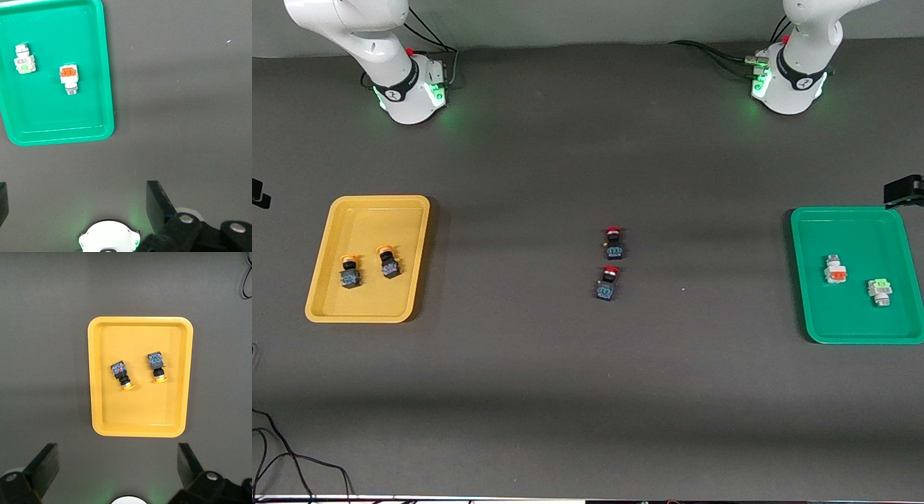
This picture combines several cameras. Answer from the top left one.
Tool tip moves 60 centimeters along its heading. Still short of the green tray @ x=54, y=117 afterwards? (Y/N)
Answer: N
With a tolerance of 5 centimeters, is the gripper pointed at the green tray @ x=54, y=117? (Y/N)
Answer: N
